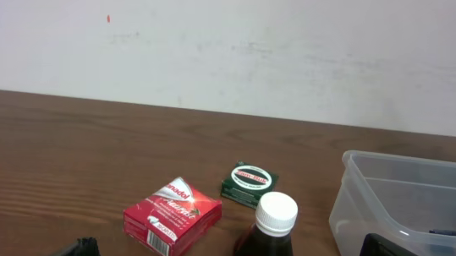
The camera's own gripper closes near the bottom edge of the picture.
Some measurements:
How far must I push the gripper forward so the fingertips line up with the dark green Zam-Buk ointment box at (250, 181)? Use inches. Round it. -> 10 inches in the pointing direction.
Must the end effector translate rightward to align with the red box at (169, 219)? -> no
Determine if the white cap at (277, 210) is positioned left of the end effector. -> no
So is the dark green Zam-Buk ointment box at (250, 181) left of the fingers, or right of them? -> Looks like right.
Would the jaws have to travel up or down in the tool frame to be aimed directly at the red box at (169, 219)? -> In gripper coordinates, pointing straight at the red box at (169, 219) requires the gripper to move down.
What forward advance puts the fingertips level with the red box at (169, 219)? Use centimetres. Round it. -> Still 15 centimetres.
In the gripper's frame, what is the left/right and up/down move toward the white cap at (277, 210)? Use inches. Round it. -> Go 2 inches to the right and 2 inches down.
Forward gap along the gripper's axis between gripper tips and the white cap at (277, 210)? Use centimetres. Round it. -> Estimated 9 centimetres.
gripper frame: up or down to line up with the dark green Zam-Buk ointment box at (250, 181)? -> Go down.
